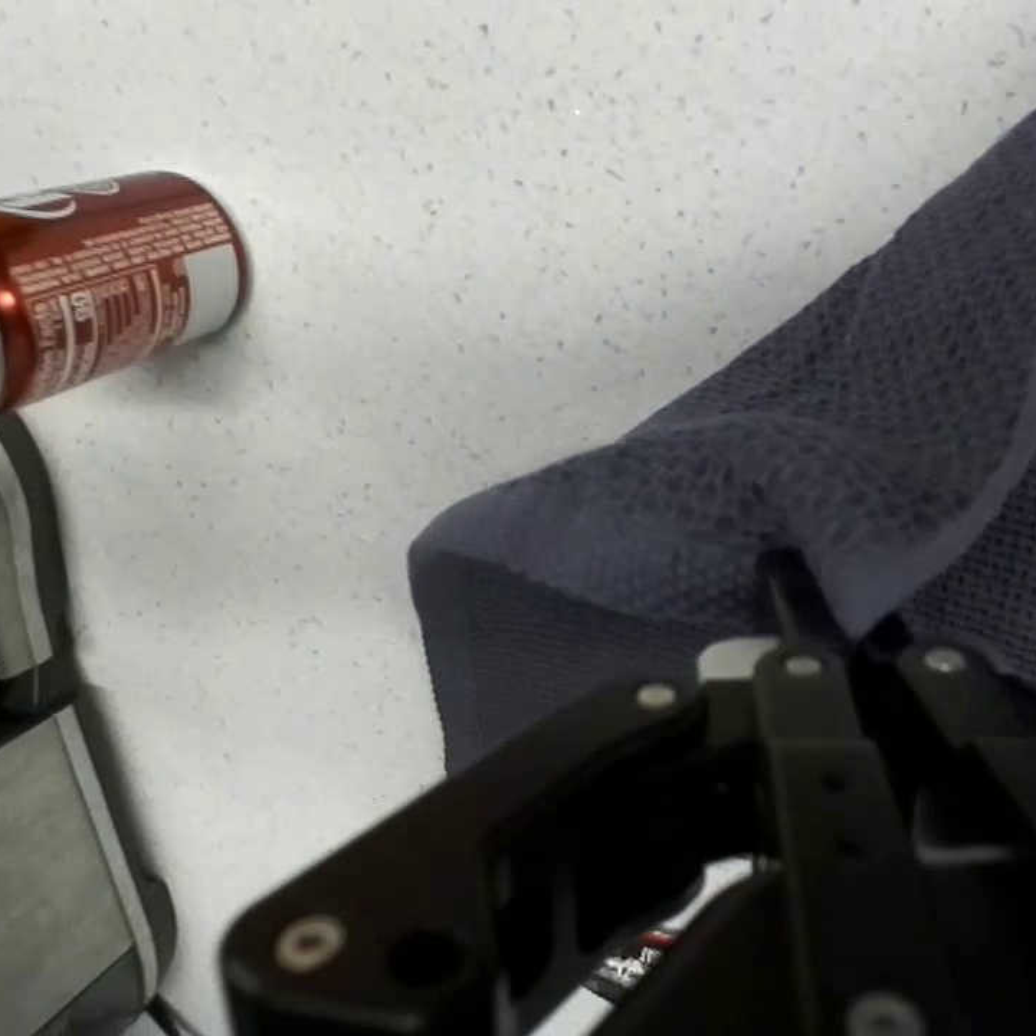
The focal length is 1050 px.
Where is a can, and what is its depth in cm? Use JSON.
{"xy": [16, 292], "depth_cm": 27.4}
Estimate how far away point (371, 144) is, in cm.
32.7
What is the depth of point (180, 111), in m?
0.346
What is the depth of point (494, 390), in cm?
34.8
